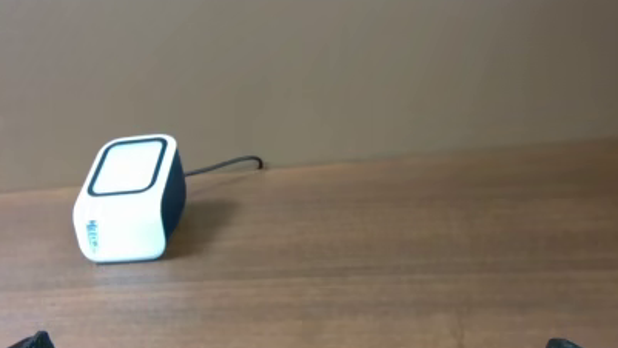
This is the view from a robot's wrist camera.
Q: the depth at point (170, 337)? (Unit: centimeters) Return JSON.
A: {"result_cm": 38.1}
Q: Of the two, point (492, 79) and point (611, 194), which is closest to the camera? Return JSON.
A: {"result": "point (611, 194)"}
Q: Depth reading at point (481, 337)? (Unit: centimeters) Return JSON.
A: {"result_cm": 34.4}
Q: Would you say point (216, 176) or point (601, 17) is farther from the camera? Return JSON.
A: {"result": "point (216, 176)"}
